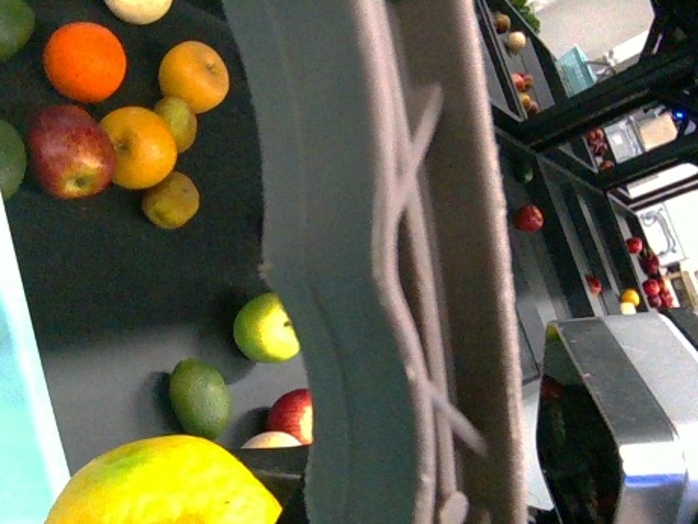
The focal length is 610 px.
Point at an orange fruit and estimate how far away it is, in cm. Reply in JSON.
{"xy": [85, 59], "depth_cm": 57.9}
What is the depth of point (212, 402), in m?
0.566
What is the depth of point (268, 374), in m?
0.699
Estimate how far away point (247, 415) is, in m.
0.651
